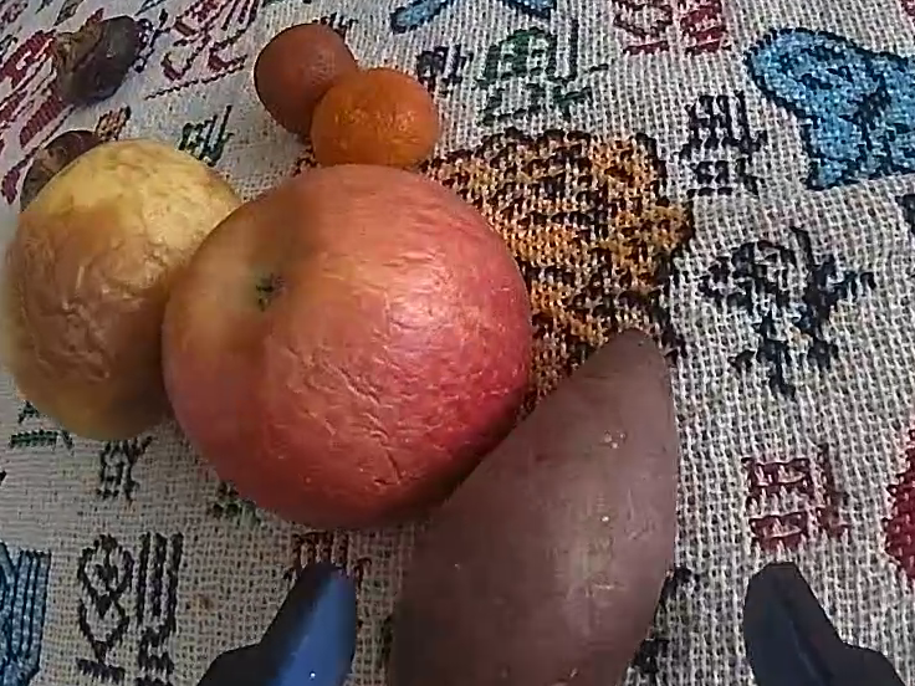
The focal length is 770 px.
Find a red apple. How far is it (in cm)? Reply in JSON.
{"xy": [344, 336], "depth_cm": 11.0}
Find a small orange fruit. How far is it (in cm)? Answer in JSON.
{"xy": [372, 117], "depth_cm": 17.4}
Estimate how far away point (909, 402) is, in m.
0.134
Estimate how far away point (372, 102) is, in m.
0.174
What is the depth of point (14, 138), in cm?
27.6
